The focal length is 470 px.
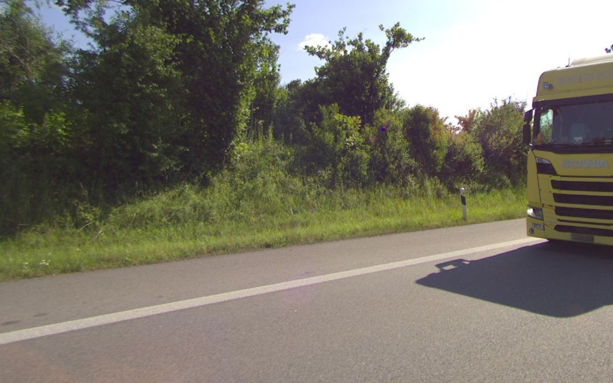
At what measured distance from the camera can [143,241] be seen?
404 inches

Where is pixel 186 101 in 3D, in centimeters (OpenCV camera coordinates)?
(-330, -241, 1323)

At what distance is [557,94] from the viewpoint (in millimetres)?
8685

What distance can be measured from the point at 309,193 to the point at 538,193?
7080mm

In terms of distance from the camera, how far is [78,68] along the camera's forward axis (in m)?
10.7

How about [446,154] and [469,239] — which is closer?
[469,239]

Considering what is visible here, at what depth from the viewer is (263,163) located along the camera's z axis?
1439 centimetres

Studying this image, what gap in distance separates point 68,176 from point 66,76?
87.5 inches

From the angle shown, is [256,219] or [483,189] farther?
[483,189]

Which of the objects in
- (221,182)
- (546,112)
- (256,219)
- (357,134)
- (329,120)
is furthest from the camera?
(357,134)

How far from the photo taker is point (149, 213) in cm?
1127

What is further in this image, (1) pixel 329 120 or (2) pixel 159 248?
(1) pixel 329 120

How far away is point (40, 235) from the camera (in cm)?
963

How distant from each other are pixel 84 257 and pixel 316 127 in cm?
1067

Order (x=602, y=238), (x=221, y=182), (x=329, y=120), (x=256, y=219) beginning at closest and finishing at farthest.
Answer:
(x=602, y=238) < (x=256, y=219) < (x=221, y=182) < (x=329, y=120)

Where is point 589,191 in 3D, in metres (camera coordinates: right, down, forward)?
(5.11, 0.00, 8.16)

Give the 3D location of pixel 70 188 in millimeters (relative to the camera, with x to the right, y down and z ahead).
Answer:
(-5326, -75, 11137)

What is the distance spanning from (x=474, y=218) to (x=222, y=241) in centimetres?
807

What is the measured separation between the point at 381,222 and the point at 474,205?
22.1ft

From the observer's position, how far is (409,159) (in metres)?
17.7

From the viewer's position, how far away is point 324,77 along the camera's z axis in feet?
75.8

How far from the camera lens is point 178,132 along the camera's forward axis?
12.4 m

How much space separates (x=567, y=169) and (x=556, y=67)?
6.70 feet
